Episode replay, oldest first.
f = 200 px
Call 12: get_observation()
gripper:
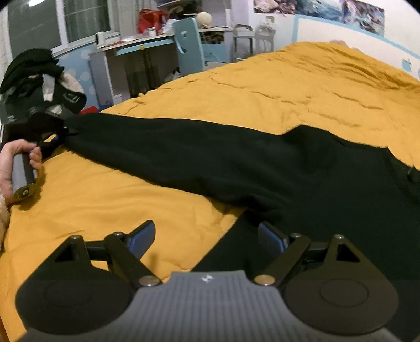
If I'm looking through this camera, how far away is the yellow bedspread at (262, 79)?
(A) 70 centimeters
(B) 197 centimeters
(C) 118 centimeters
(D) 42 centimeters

A

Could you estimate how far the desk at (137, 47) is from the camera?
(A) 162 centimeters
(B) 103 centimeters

A

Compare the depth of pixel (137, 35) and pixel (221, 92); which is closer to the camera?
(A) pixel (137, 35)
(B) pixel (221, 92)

B

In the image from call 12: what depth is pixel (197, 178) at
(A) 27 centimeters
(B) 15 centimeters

A

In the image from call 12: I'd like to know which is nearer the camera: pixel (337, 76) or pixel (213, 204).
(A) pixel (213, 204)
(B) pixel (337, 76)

A

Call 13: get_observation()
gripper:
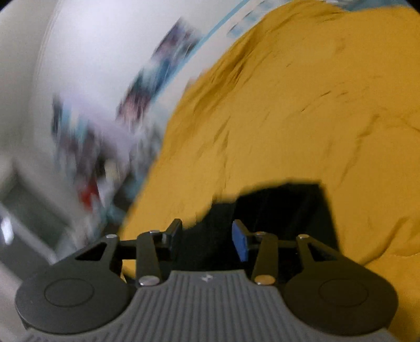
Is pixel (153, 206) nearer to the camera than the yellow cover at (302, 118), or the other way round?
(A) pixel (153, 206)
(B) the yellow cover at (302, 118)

B

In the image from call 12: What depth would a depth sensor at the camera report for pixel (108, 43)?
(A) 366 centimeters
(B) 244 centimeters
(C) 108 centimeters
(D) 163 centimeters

D

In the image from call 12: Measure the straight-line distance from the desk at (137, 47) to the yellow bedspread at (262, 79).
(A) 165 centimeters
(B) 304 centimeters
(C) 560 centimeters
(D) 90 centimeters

A

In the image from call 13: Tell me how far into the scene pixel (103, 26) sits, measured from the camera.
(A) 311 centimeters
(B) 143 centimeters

B

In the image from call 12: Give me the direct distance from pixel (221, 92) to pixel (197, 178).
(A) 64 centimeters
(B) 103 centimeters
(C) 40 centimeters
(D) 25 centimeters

C

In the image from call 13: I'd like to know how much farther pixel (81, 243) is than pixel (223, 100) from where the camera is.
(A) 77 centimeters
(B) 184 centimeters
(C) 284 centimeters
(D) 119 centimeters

A

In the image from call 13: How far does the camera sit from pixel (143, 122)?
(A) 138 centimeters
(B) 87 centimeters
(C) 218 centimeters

C

